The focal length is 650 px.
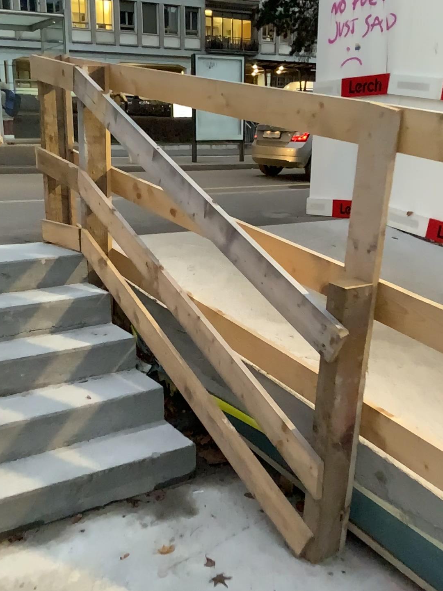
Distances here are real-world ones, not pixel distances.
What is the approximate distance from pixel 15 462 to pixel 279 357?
45.4 inches

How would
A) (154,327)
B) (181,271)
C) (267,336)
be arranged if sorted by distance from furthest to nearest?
(181,271)
(154,327)
(267,336)

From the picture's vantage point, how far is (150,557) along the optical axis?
2.30 meters

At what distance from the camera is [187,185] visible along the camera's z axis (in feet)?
8.47

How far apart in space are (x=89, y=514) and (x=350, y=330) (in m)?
1.30

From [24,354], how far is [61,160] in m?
1.41

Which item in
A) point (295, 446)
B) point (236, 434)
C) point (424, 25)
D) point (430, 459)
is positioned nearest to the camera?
point (430, 459)

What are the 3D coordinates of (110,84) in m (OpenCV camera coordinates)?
(-0.52, -1.00, 3.09)

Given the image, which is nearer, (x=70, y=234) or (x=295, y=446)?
(x=295, y=446)

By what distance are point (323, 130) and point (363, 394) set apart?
991 millimetres

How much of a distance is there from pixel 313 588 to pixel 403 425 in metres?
0.62

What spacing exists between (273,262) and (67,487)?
3.90 ft

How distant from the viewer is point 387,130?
1921 millimetres

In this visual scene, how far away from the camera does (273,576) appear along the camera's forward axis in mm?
2207

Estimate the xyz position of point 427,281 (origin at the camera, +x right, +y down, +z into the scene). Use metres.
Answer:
(1.22, -0.09, 3.90)

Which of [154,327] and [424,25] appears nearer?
[154,327]

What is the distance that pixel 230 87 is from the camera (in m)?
2.56

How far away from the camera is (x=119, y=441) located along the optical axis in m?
2.84

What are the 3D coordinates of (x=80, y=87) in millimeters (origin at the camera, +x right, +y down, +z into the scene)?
(-694, -1021, 3196)

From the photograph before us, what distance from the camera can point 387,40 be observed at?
5.02 meters

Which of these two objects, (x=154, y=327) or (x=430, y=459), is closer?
(x=430, y=459)

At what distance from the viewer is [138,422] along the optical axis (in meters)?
2.98

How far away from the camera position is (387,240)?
15.0 ft
